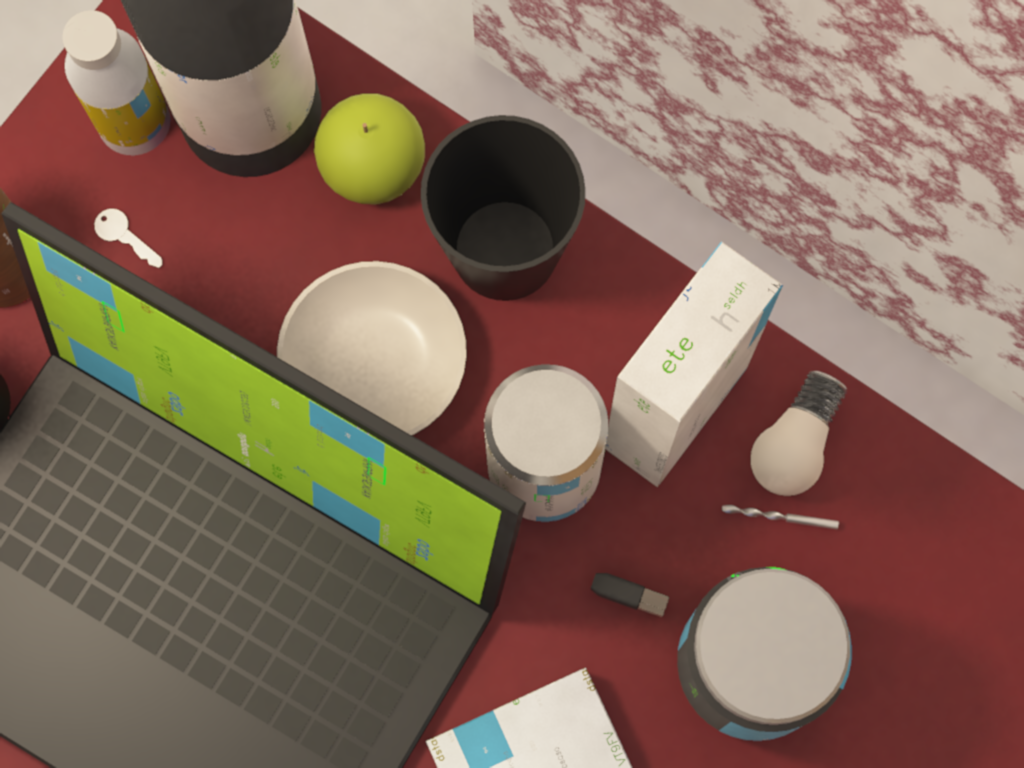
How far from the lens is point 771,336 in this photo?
47.48 inches

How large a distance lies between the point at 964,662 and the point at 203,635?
438mm

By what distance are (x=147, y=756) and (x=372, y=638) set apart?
0.143m

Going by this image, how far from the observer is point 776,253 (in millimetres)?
2095

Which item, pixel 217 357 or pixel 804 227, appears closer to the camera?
pixel 217 357

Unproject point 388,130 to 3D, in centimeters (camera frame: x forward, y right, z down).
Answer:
(117.6, -7.2, -14.8)

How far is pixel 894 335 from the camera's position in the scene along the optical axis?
207.4 centimetres

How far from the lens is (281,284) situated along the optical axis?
1.216 meters

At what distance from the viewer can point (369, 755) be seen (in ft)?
3.732

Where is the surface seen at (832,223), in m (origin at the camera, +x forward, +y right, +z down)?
(1.929, 0.307, -0.154)

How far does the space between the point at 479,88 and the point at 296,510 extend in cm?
104.8

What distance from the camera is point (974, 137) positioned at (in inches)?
62.39

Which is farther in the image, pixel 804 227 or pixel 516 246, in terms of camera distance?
pixel 804 227

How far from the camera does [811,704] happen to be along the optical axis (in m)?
1.059

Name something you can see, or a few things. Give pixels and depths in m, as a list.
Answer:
- cup (503, 203): 1.223 m
- key (122, 234): 1.220 m

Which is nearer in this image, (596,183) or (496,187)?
(496,187)

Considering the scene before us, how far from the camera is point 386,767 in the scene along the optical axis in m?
1.136

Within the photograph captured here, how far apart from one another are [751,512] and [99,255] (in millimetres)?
408
